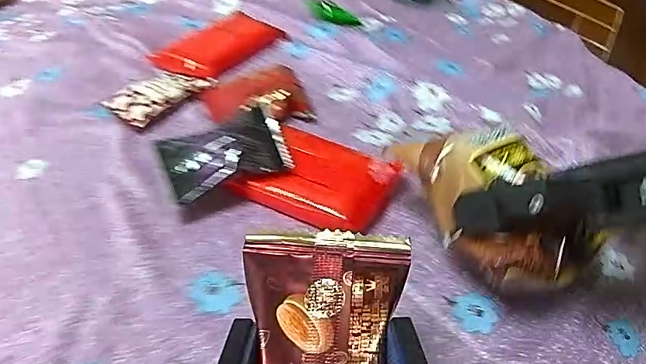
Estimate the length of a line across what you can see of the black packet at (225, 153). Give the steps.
Real size ~ 6.2 cm
Edge pixels: (166, 177), (280, 133)
Size in the image = sqrt((280 - 166)**2 + (177 - 133)**2) = 122 px
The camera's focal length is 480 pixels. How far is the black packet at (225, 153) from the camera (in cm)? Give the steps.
Distance = focal length * real size / size in the image = 480 * 6.2 / 122 = 24.4 cm
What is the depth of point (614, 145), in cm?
31.8
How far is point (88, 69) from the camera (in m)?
0.342
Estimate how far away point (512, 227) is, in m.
0.179
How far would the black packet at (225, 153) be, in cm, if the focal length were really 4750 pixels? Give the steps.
Distance = focal length * real size / size in the image = 4750 * 6.2 / 122 = 241.4 cm
